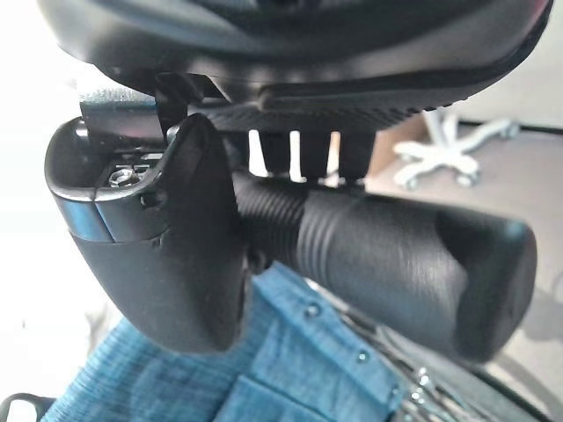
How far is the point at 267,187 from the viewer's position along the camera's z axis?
4.06 inches

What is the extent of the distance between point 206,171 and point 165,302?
0.037 metres

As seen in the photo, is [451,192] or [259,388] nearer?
[259,388]

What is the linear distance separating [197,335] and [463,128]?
1.355m

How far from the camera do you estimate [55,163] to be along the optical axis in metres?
0.061

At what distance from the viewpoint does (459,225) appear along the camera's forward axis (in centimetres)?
6.9

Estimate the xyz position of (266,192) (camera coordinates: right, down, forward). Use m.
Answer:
(-0.005, -0.010, 0.101)

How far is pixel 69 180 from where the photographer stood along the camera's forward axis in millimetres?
61

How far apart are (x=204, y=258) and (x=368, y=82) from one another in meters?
0.060

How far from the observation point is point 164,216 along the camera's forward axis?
60 millimetres

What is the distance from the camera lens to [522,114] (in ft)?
3.004

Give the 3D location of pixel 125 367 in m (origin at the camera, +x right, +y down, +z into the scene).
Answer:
(-0.069, 0.067, 0.119)

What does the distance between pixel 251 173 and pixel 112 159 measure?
5.7cm

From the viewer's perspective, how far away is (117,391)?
119 millimetres

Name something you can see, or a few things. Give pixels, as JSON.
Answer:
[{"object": "push handles", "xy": [378, 237]}]

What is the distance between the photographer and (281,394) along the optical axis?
0.649ft

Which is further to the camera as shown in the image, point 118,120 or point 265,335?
point 265,335
